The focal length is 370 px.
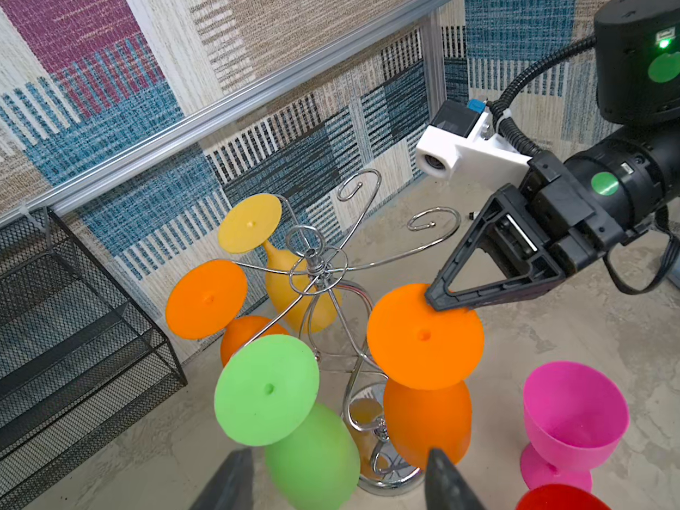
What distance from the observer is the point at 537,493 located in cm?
30.8

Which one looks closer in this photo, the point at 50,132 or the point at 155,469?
the point at 50,132

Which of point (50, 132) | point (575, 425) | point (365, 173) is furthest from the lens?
point (365, 173)

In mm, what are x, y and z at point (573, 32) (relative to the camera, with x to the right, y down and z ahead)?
(397, -354, 635)

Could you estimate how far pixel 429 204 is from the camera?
0.887 meters

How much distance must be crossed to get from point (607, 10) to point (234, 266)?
316 millimetres

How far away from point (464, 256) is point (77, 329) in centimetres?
65.6

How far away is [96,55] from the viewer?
497mm

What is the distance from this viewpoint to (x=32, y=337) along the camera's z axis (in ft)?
1.900

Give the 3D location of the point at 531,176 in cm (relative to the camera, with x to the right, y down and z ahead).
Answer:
(11.9, -4.6, 23.0)

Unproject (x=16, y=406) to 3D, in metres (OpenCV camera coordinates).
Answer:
(-0.523, 0.230, 0.581)

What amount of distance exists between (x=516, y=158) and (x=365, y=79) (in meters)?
0.626

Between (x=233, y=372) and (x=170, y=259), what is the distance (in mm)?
482

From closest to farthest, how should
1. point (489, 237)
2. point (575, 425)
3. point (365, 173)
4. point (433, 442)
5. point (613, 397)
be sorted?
point (489, 237) → point (433, 442) → point (613, 397) → point (575, 425) → point (365, 173)

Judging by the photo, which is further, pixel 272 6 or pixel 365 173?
pixel 365 173

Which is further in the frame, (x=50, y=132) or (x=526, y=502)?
(x=50, y=132)

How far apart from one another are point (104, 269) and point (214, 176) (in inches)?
9.17

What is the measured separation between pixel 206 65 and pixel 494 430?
671mm

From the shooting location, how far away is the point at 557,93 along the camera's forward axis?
709 mm

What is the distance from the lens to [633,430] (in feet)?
1.506

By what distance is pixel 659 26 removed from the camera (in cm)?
19.2

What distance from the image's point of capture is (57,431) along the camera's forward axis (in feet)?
2.031

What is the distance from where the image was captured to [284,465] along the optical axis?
0.980 ft
